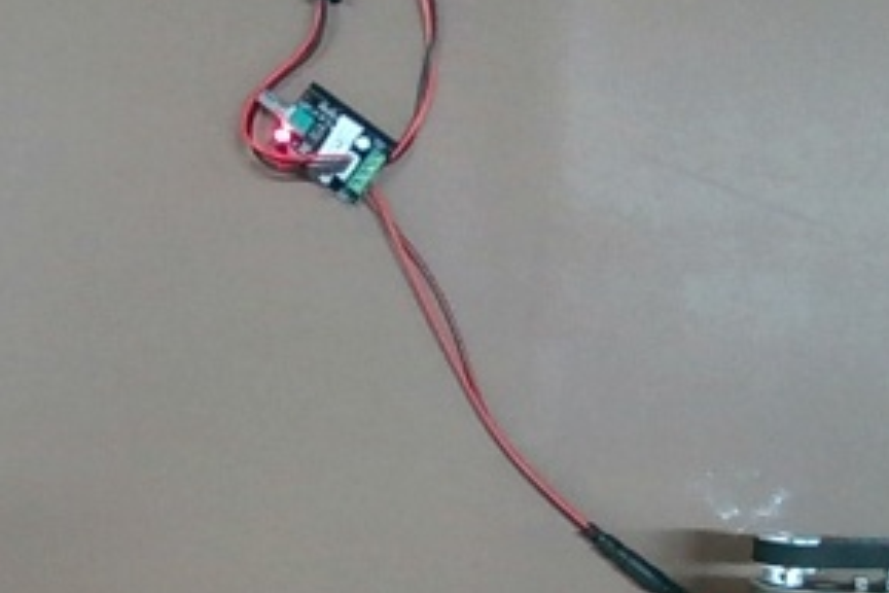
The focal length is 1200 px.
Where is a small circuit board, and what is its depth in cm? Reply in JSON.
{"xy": [328, 128], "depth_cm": 54.6}
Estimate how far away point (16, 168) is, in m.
0.561
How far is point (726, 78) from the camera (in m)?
0.554
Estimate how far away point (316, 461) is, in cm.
57.3
